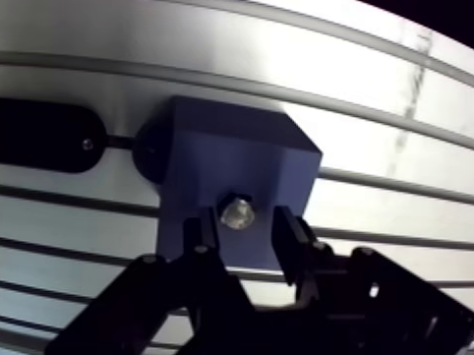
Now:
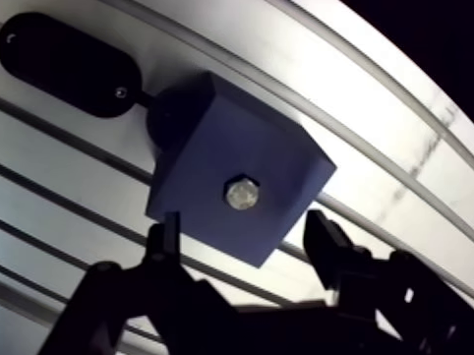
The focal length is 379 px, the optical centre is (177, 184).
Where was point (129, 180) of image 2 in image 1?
[134, 218]
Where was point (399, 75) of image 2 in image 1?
[357, 22]
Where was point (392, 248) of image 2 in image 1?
[415, 194]
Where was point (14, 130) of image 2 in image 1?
[14, 207]
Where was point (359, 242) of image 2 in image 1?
[378, 200]
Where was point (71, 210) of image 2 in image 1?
[92, 261]
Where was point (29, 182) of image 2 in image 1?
[46, 247]
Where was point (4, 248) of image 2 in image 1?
[47, 310]
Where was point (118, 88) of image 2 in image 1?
[84, 141]
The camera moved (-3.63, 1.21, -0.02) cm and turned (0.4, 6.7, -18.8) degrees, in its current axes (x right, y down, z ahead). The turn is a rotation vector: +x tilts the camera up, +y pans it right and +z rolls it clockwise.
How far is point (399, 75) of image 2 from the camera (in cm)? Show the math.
Match in image 1: (357, 22)
Lens distortion: too large to triangulate
Depth ≈ 22.4 cm
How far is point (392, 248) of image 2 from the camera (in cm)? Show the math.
Match in image 1: (415, 194)
Lens distortion: too large to triangulate
Depth ≈ 28.7 cm
